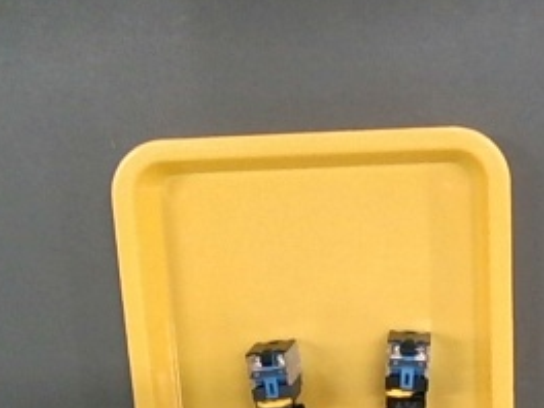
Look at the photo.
What depth would a depth sensor at the camera report for the yellow tray at pixel (x=324, y=221) in centimetres? Just the number.
Answer: 55.8
Tell me how far into the scene the point at (x=489, y=139) sits, measured from the camera. [centimetres] Just the number.
Answer: 50.3
